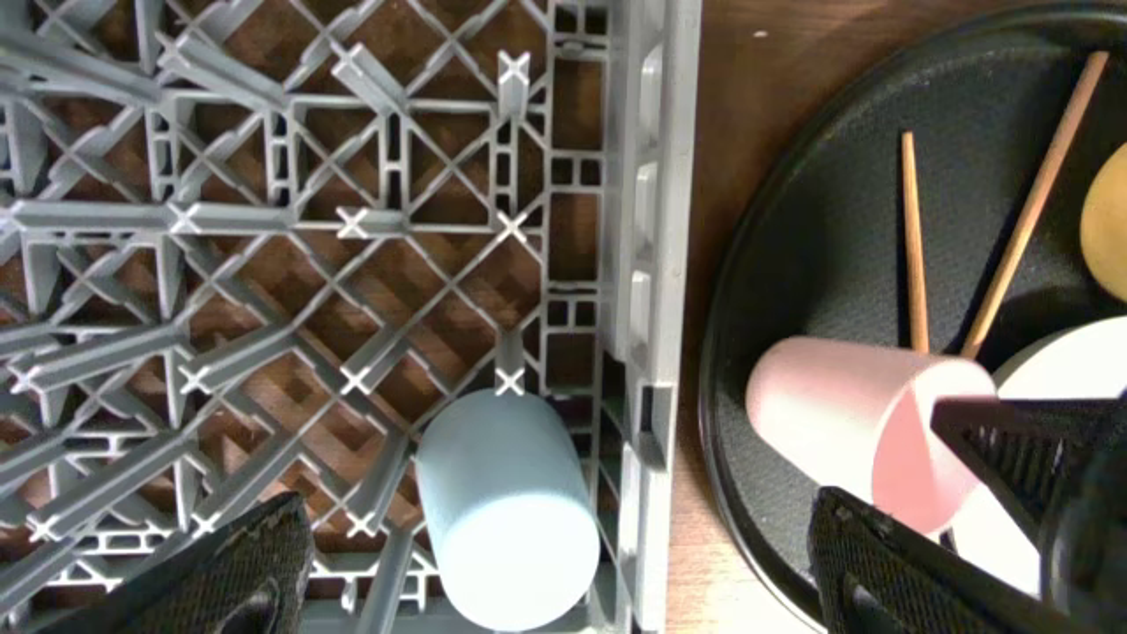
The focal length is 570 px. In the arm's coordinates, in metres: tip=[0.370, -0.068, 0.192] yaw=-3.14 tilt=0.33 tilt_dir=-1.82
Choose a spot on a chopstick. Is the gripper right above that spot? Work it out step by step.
Chopstick: pixel (1097, 60)
Where the gripper would land: (529, 336)
Error right in the image ≈ 0.286 m
Error up in the image ≈ 0.142 m
Image right, in the arm's axes = (cos(yaw), sin(yaw)) = (cos(-3.14), sin(-3.14)) = (-1.000, -0.002)
Image up, in the arm's axes = (-sin(yaw), cos(yaw)) = (0.002, -1.000)
Move = error right × image right + error up × image up = 0.286 × (-1.000, -0.002) + 0.142 × (0.002, -1.000) = (-0.286, -0.143) m
Target = tip + move = (0.370, -0.068) + (-0.286, -0.143) = (0.084, -0.211) m
Length of the move = √((-0.286)² + (-0.143)²) = 0.320 m
Lined up (within 0.02 m)? 0.320 ≥ 0.02, so no
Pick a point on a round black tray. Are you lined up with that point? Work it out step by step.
Round black tray: pixel (972, 88)
Where the gripper would land: (529, 336)
Error right in the image ≈ 0.226 m
Error up in the image ≈ 0.128 m
Image right, in the arm's axes = (cos(yaw), sin(yaw)) = (cos(-3.14), sin(-3.14)) = (-1.000, -0.002)
Image up, in the arm's axes = (-sin(yaw), cos(yaw)) = (0.002, -1.000)
Move = error right × image right + error up × image up = 0.226 × (-1.000, -0.002) + 0.128 × (0.002, -1.000) = (-0.226, -0.128) m
Target = tip + move = (0.370, -0.068) + (-0.226, -0.128) = (0.144, -0.196) m
Length of the move = √((-0.226)² + (-0.128)²) = 0.260 m
Lined up (within 0.02 m)? 0.260 ≥ 0.02, so no
